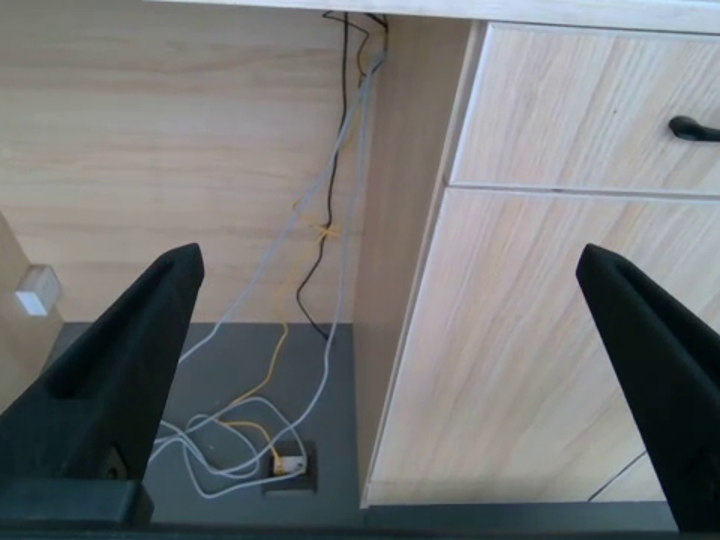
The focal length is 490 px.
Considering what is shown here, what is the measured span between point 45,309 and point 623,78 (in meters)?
1.160

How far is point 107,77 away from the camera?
85.0cm

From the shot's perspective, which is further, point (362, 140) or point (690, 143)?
point (362, 140)

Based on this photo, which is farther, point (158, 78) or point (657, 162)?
point (158, 78)

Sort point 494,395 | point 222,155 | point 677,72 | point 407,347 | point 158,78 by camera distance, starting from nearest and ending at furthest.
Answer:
point 677,72 < point 407,347 < point 494,395 < point 158,78 < point 222,155

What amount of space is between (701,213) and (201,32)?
72.4 cm

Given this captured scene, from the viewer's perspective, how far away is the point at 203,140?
933mm

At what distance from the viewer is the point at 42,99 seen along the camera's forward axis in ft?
2.874

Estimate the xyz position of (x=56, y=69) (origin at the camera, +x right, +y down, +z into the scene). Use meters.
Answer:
(-0.494, -0.325, 0.841)

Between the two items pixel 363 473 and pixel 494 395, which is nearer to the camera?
pixel 494 395

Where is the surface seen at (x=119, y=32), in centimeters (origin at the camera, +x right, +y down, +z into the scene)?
(-37.3, -36.8, 80.3)

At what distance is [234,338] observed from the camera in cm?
125.8

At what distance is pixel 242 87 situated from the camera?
0.867 meters

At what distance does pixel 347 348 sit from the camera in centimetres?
125.5

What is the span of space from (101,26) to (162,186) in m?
0.298

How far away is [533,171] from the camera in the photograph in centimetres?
41.2

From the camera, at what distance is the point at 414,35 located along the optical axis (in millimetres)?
532

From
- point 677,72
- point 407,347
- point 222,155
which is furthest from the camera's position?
point 222,155

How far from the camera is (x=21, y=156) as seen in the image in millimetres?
951

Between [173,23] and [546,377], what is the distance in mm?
749

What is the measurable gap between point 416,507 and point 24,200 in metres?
0.969

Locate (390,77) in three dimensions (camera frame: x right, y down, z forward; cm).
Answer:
(4.2, -25.5, 68.8)

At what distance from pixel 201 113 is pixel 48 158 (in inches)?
12.40
